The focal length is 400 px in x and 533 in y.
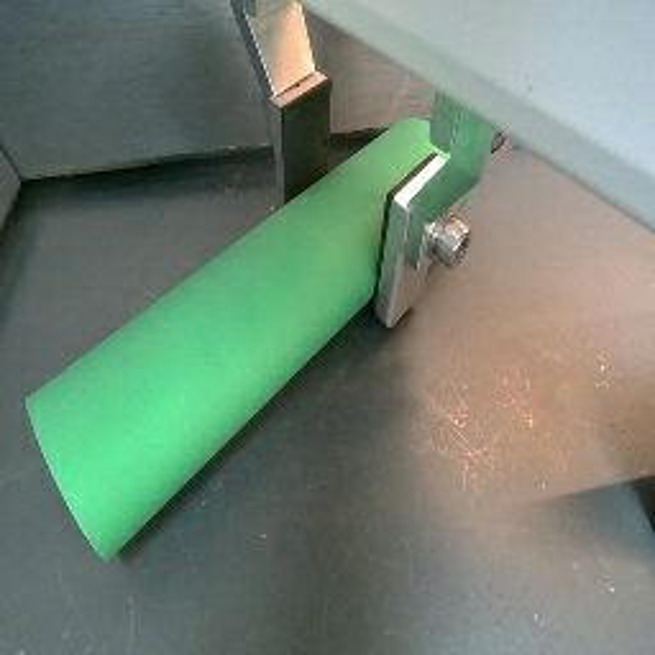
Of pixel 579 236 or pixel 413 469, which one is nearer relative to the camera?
pixel 413 469

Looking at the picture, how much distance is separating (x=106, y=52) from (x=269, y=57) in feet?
0.306

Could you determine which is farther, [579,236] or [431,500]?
[579,236]

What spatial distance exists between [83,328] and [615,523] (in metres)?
0.175

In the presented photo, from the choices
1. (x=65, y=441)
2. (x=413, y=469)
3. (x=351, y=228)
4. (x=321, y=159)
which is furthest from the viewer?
(x=321, y=159)

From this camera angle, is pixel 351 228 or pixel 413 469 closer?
pixel 413 469

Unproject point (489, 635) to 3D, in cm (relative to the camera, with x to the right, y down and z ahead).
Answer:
(4.1, 5.5, 9.5)

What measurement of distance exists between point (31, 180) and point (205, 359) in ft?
0.482

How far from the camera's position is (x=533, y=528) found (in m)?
0.108

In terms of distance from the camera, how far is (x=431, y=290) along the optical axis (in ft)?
0.501

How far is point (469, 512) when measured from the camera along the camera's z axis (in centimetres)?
11.0

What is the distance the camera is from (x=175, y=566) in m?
0.104

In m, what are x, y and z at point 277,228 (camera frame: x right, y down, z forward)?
(-0.014, -0.026, 0.136)

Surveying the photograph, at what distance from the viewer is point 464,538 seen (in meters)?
0.107

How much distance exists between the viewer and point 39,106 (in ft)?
0.581

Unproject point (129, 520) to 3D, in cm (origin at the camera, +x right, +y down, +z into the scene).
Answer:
(-5.0, 3.7, 10.4)

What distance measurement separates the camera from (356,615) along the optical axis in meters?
0.098

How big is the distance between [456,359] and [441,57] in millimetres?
87

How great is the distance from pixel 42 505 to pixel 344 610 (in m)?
0.087

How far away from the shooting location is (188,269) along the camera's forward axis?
6.30 inches

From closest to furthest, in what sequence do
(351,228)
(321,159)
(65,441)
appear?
(65,441)
(351,228)
(321,159)

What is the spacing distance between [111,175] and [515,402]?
0.631 feet

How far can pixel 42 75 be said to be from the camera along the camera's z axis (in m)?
0.177
